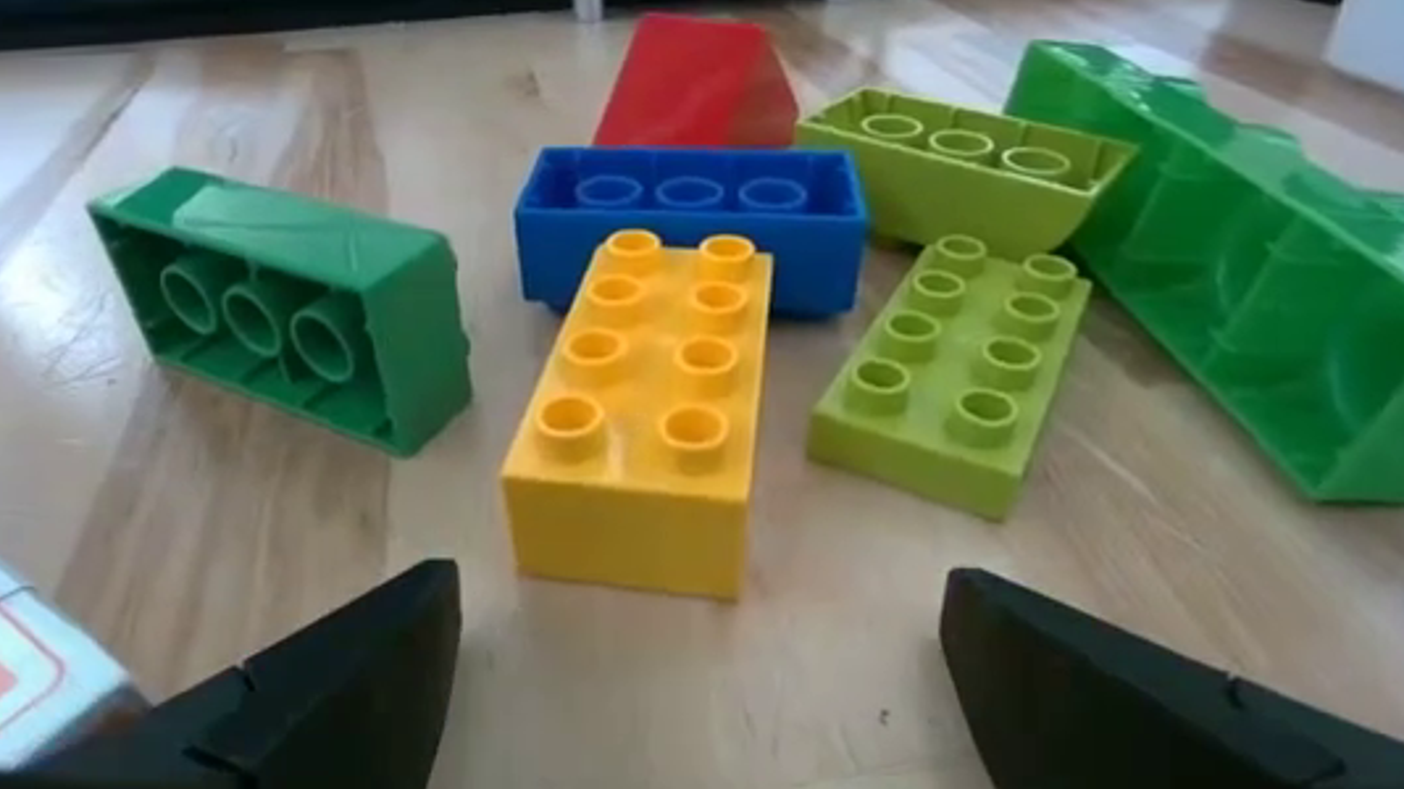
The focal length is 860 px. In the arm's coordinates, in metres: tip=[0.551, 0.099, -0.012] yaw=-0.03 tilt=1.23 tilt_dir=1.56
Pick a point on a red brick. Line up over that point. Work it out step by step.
Red brick: pixel (698, 88)
Spot straight below the gripper: (707, 597)
Gap right in the image ~ 0.007 m
Gap up in the image ~ 0.125 m
Image right, in the arm's axes = (cos(yaw), sin(yaw)) = (cos(-0.03), sin(-0.03)) = (1.000, -0.030)
Image up, in the arm's axes = (-sin(yaw), cos(yaw)) = (0.030, 1.000)
Move = gap right * image right + gap up * image up = 0.007 * (1.000, -0.030) + 0.125 * (0.030, 1.000) = (0.011, 0.125) m
Target = tip + move = (0.551, 0.099) + (0.011, 0.125) = (0.562, 0.224) m
Distance to move = sqrt(0.011**2 + 0.125**2) = 0.125 m
Lined up before the move (within 0.02 m)? 0.125 >= 0.02, so no
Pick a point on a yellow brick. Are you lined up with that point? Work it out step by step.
Yellow brick: pixel (637, 408)
Spot straight below the gripper: (707, 597)
Gap right in the image ~ -0.009 m
Gap up in the image ~ 0.020 m
Image right, in the arm's axes = (cos(yaw), sin(yaw)) = (cos(-0.03), sin(-0.03)) = (1.000, -0.030)
Image up, in the arm's axes = (-sin(yaw), cos(yaw)) = (0.030, 1.000)
Move = gap right * image right + gap up * image up = -0.009 * (1.000, -0.030) + 0.020 * (0.030, 1.000) = (-0.008, 0.020) m
Target = tip + move = (0.551, 0.099) + (-0.008, 0.020) = (0.543, 0.119) m
Distance to move = sqrt((-0.008)**2 + 0.020**2) = 0.022 m
Lined up (within 0.02 m)? 0.022 >= 0.02, so no
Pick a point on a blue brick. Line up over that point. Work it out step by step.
Blue brick: pixel (687, 219)
Spot straight below the gripper: (707, 597)
Gap right in the image ~ 0.001 m
Gap up in the image ~ 0.068 m
Image right, in the arm's axes = (cos(yaw), sin(yaw)) = (cos(-0.03), sin(-0.03)) = (1.000, -0.030)
Image up, in the arm's axes = (-sin(yaw), cos(yaw)) = (0.030, 1.000)
Move = gap right * image right + gap up * image up = 0.001 * (1.000, -0.030) + 0.068 * (0.030, 1.000) = (0.003, 0.068) m
Target = tip + move = (0.551, 0.099) + (0.003, 0.068) = (0.554, 0.167) m
Distance to move = sqrt(0.003**2 + 0.068**2) = 0.068 m
Lined up before the move (within 0.02 m)? 0.068 >= 0.02, so no
